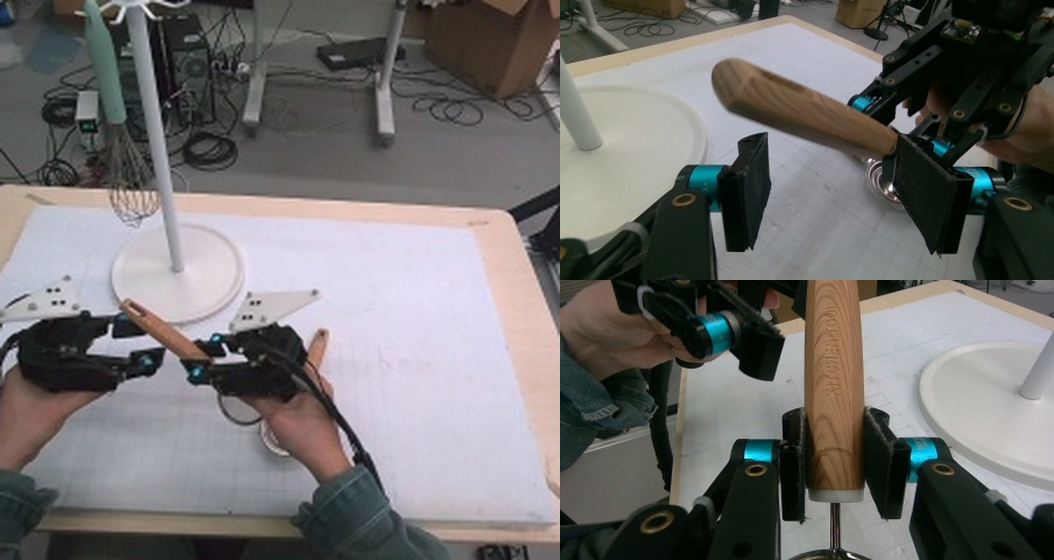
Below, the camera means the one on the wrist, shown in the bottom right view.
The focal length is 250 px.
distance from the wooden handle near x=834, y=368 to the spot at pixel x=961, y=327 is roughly 393 mm
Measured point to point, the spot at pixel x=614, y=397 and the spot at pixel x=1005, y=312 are 537 mm apart.
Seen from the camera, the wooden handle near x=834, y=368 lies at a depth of 85 mm.
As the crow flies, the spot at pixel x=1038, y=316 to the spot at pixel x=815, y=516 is 449 mm.
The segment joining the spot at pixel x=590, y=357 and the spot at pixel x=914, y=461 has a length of 233 mm.
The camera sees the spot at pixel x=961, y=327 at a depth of 383 mm.
